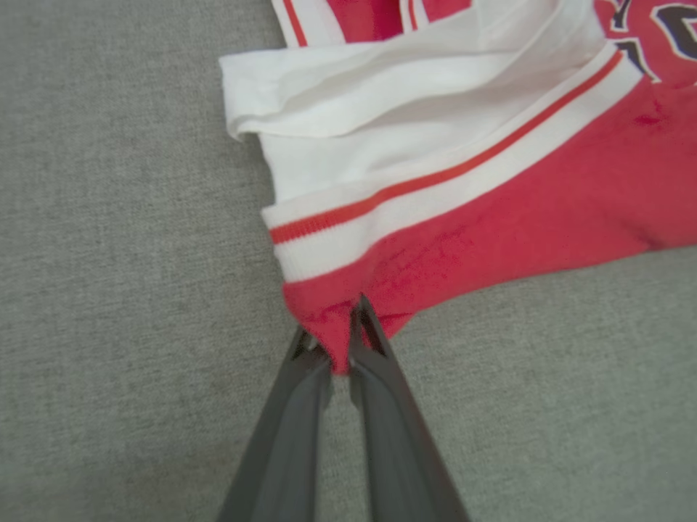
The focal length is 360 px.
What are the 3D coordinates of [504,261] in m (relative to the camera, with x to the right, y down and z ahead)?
(0.054, 0.000, 0.124)

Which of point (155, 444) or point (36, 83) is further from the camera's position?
point (36, 83)

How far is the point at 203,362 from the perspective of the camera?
0.376 ft

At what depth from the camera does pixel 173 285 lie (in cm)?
11.8

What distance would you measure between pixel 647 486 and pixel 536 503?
0.048m

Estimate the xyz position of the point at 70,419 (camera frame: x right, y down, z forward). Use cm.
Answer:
(-8.5, 4.9, 10.7)

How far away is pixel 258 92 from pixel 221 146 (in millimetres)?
30

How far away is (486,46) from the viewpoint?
11.9 cm

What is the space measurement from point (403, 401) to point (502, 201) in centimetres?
8.6

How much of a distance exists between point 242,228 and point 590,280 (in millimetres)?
134

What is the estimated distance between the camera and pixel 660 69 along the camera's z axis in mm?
148

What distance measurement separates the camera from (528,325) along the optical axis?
0.433 feet

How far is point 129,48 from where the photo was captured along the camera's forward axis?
0.460 feet

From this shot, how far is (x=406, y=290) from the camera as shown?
0.118m

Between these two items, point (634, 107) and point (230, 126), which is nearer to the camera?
point (230, 126)

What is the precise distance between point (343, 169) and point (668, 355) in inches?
5.83

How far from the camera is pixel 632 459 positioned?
0.431 ft

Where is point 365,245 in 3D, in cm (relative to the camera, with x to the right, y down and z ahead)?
(0.5, -0.4, 10.6)

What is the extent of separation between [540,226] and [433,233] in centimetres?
4.1

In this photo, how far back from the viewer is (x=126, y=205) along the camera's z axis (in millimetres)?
123

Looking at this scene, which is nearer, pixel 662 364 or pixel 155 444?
pixel 155 444
